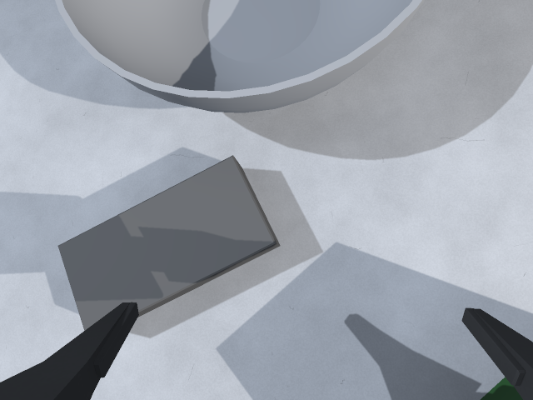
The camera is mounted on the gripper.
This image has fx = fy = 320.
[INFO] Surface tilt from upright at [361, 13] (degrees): 55
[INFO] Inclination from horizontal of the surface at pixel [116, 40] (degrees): 58
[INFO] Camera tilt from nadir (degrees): 14
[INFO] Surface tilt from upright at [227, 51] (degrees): 90
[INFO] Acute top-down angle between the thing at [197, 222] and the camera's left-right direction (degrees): 26
